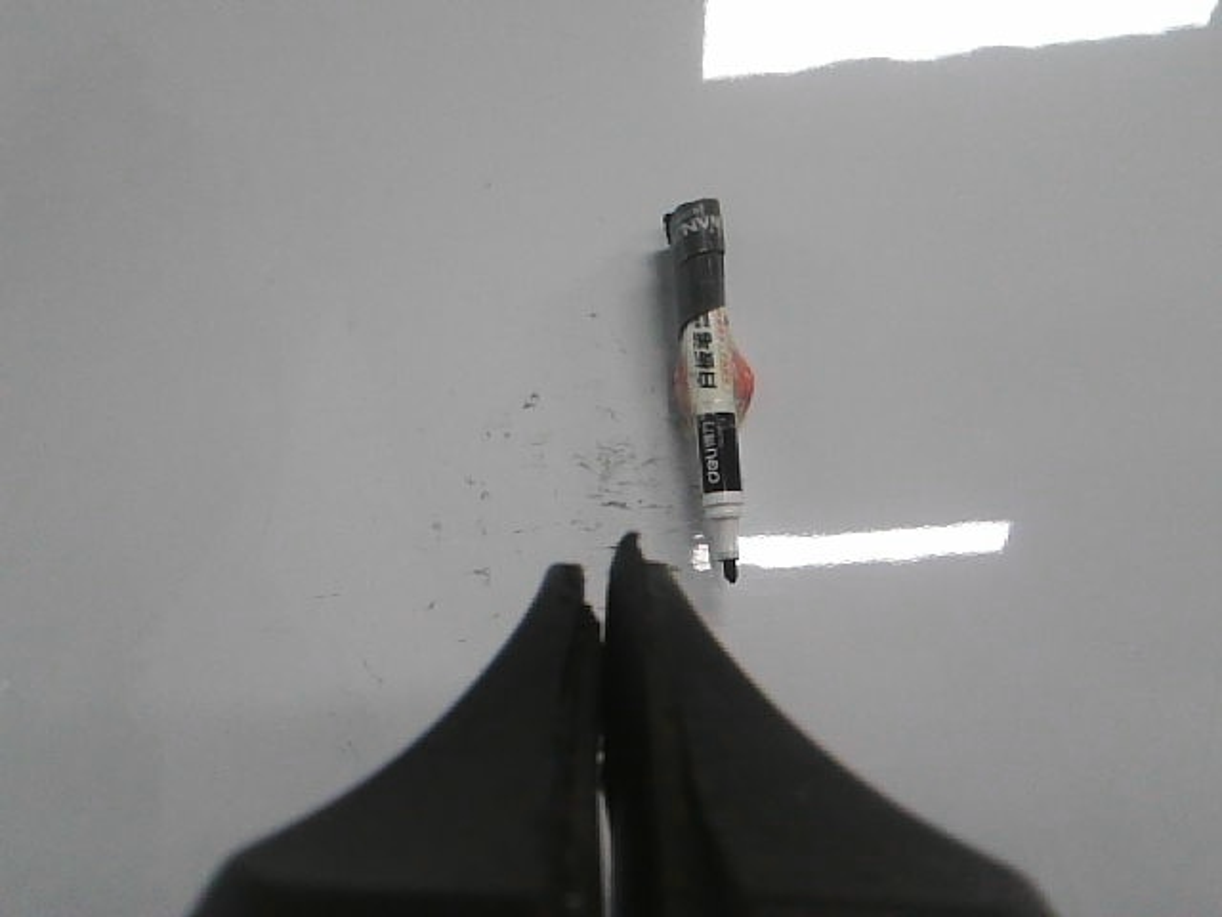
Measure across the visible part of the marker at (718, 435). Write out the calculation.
Physical size ≈ 13.6 cm
Endpoints: (702, 199), (728, 578)
Size in pixels = √((728 - 702)² + (578 - 199)²) = 380 px
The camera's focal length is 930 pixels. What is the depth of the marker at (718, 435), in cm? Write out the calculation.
Depth = focal length × physical size / size in pixels = 930 × 13.6 / 380 = 33.3 cm
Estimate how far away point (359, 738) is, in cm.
33.0
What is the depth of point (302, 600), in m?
0.340
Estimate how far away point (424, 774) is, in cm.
7.1
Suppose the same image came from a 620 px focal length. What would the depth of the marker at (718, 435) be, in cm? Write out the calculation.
Depth = focal length × physical size / size in pixels = 620 × 13.6 / 380 = 22.2 cm
